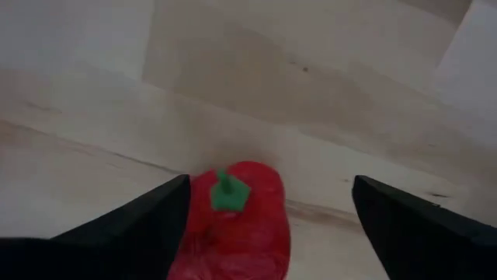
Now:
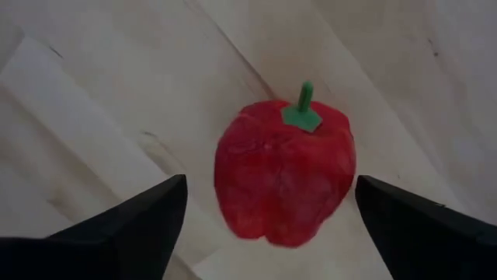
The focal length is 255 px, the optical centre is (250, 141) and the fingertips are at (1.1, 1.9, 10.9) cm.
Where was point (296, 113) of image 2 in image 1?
[223, 195]
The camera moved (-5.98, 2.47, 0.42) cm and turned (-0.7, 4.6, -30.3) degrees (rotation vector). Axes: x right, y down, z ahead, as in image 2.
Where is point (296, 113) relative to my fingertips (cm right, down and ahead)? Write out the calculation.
Same point in image 1: (223, 195)
Lens distortion: small
Corrected for the turn = (223, 195) rotated by (0.7, -4.6, 30.3) degrees = (180, 166)
Parallax in x = 180 - 296 = -116 px
Pixels from centre = 180 - 250 = -70 px
Depth = (focal length * move right - pixels from centre * move ahead) / parallax = (255 * (-5.98) - (-70) * 0.42) / (-116) = (-1524.9 - (-29.4)) / (-116) = -1495.5 / (-116) = 12.9 cm
Right of the camera = (x - centre x) * depth / focal length = (296 - 250) * 12.9 / 255 = 2.3 cm
Down from the camera = (y - centre y) * depth / focal length = (113 - 141) * 12.9 / 255 = -1.4 cm
From the fingertips = (right, down, depth) - fingertips = (2.3, -1.4, 12.9) - (1.1, 1.9, 10.9) = (1.2, -3.3, 2.0) cm
Between the fingers? no
